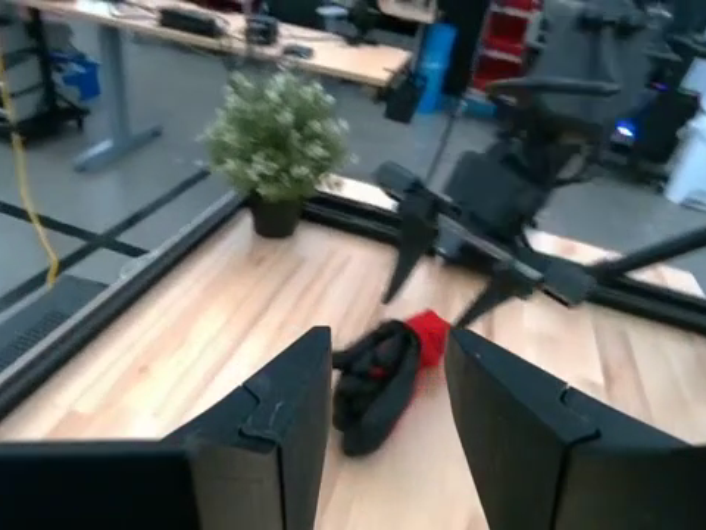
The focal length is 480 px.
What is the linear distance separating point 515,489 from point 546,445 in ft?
0.05

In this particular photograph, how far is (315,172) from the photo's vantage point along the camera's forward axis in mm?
591

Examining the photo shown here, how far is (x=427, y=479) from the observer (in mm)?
409

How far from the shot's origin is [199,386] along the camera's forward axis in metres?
0.45

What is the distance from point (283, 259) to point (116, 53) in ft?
8.03

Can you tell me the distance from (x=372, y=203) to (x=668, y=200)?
352.7cm

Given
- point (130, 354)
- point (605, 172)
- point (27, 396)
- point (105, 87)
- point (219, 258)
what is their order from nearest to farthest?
1. point (27, 396)
2. point (130, 354)
3. point (219, 258)
4. point (105, 87)
5. point (605, 172)

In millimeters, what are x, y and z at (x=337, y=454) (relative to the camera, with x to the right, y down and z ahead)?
(-14, 166, 414)

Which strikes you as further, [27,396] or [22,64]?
[22,64]

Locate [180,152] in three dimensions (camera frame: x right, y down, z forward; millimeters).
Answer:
(-1048, -681, 2869)

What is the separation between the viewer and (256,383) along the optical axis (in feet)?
0.25

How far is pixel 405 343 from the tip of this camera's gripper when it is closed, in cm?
36.3

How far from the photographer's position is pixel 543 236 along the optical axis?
81.4cm

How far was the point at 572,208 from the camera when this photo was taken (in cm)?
308.7

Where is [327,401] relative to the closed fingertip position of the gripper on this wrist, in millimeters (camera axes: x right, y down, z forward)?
(-14, 8, -13)

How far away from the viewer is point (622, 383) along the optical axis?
1.795 feet

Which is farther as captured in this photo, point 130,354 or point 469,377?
point 130,354

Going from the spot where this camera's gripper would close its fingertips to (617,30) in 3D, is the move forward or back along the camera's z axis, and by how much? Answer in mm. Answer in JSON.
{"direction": "forward", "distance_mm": 175}

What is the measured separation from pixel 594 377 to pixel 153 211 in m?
2.17

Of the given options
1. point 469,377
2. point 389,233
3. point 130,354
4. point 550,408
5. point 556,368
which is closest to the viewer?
point 550,408

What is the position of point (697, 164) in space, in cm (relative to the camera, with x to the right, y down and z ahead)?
(238.4, -69.7, 329.1)

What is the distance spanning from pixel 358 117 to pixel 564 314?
336.3cm

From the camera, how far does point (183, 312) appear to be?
52.9cm

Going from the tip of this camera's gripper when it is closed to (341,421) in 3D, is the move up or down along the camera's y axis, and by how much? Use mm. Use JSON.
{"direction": "down", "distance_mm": 119}

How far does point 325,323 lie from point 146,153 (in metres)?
2.62

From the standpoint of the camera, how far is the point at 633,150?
3631mm
